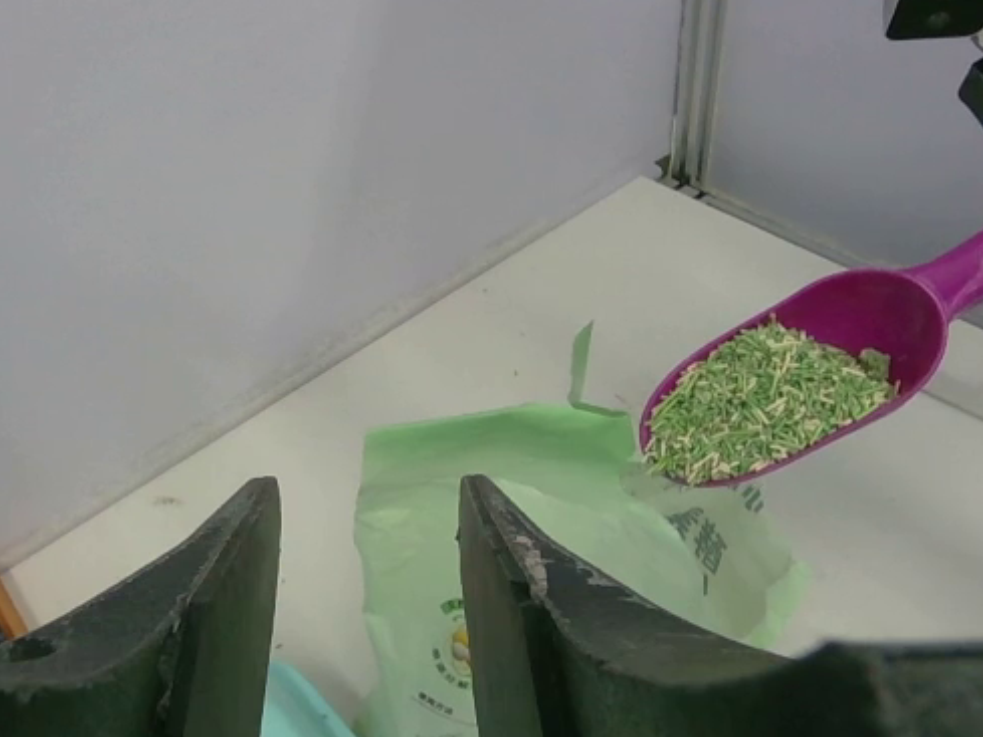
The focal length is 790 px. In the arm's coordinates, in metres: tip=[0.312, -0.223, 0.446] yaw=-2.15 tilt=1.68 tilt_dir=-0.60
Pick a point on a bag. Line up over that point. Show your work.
Bag: at (423, 603)
Going straight down, the gripper lands: below the picture
Offset right in the picture ≈ -0.016 m
Offset up in the picture ≈ 0.105 m
Picture right, in the arm's axes = (cos(yaw), sin(yaw)) = (cos(-2.15), sin(-2.15)) = (-0.547, -0.837)
Picture up, in the arm's axes = (-sin(yaw), cos(yaw)) = (0.837, -0.547)
Move = offset right × picture right + offset up × picture up = -0.016 × (-0.547, -0.837) + 0.105 × (0.837, -0.547) = (0.097, -0.044) m
New position = tip + move = (0.312, -0.223) + (0.097, -0.044) = (0.409, -0.267) m
Length of the move = √(0.097² + (-0.044)²) = 0.107 m
Lined up already (within 0.02 m)? 0.107 ≥ 0.02, so no
